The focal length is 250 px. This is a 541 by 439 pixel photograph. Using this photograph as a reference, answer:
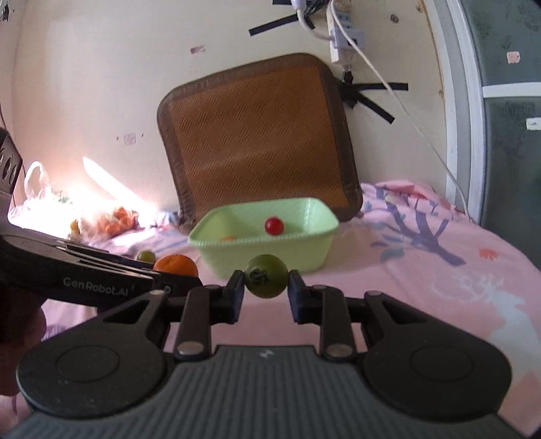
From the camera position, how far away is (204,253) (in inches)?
10.51

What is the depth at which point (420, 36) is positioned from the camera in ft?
1.286

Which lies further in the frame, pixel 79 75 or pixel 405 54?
pixel 79 75

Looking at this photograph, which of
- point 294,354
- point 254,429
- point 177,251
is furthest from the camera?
point 177,251

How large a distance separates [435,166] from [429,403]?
60.6cm

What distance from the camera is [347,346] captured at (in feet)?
0.189

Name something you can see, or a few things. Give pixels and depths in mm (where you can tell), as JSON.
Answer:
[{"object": "green tomato", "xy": [265, 275], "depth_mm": 129}, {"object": "plastic bag", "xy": [44, 199]}]

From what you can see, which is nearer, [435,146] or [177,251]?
[177,251]

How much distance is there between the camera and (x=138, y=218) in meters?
0.568

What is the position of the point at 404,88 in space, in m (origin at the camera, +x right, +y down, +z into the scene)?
(0.308, -0.285, 0.442)

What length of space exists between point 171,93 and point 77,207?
0.345 metres

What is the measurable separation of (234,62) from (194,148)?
20.6 cm

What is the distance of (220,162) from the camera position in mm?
514

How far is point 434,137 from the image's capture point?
0.468m

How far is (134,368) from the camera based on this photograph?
45 millimetres

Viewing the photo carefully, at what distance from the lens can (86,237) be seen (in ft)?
1.535

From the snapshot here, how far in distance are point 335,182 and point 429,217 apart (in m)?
0.206

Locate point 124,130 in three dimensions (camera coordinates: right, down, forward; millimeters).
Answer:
(-344, -213, 520)
